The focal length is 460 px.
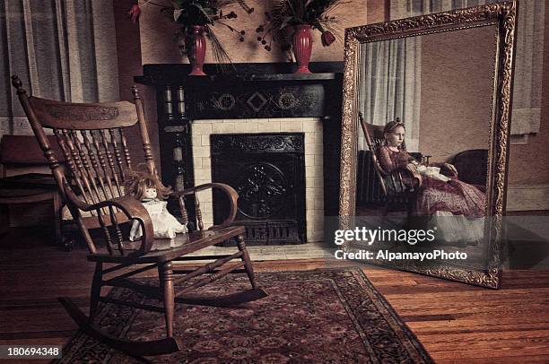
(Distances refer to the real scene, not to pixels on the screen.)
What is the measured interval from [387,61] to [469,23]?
1.67 ft

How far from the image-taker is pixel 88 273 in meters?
2.90

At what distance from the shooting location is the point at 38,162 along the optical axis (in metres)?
3.88

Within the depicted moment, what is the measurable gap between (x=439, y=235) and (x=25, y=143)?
10.9ft

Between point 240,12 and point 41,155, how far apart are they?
2.04m

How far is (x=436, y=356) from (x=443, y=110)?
4.62ft

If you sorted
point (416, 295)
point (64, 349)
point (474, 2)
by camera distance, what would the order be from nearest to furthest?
1. point (64, 349)
2. point (416, 295)
3. point (474, 2)

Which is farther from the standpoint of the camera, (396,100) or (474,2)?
(474,2)

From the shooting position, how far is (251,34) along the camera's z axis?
134 inches

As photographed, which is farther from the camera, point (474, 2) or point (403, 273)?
point (474, 2)

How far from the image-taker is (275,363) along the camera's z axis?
5.74ft

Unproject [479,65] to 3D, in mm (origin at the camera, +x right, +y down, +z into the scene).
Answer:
(1098, -627, 2480)

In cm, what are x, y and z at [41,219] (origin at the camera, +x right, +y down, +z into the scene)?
(-209, 33, 416)

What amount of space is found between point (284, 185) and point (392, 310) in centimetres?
138

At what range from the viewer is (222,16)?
10.7 feet

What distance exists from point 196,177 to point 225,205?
0.30 metres

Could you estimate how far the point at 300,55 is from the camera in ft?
10.4

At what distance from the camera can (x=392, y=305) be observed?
2.27 metres

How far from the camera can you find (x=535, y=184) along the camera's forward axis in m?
4.22

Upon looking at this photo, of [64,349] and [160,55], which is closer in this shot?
[64,349]

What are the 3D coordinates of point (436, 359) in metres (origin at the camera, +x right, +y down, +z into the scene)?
(0.62, 0.68, 1.76)

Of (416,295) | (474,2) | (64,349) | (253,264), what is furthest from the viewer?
(474,2)

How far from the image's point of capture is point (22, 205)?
13.5 ft
